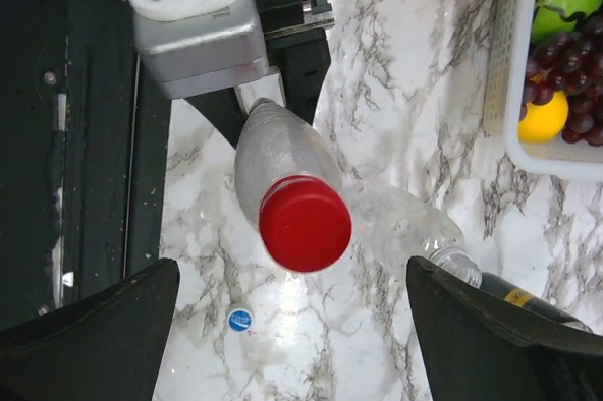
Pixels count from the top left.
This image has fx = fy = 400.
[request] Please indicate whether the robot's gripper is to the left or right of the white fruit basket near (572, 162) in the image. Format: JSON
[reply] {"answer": "left"}
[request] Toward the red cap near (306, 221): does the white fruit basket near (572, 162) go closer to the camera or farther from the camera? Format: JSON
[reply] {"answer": "closer"}
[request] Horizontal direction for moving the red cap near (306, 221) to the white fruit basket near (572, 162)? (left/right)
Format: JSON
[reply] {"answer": "right"}
